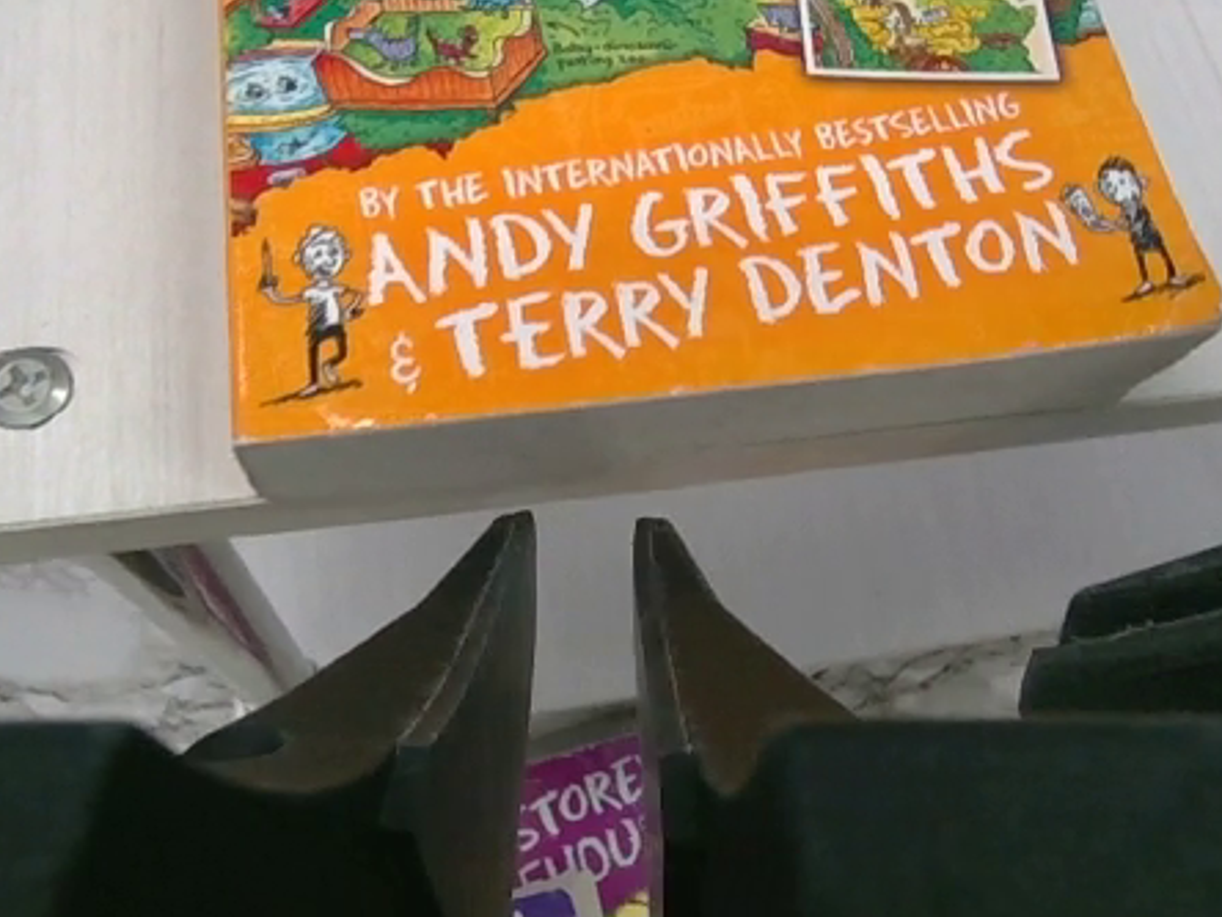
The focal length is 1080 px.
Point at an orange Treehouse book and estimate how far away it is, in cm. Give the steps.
Pixel: (689, 136)
Edges: (227, 124), (1130, 97)
Size in pixels = sqrt((1130 - 227)**2 + (124 - 97)**2) = 903 px
Physical size ~ 12.8 cm
Distance = focal length * physical size / size in pixels = 1080 * 12.8 / 903 = 15.3 cm
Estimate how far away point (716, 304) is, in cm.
13.9
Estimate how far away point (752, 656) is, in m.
0.095
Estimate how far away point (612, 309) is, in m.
0.137
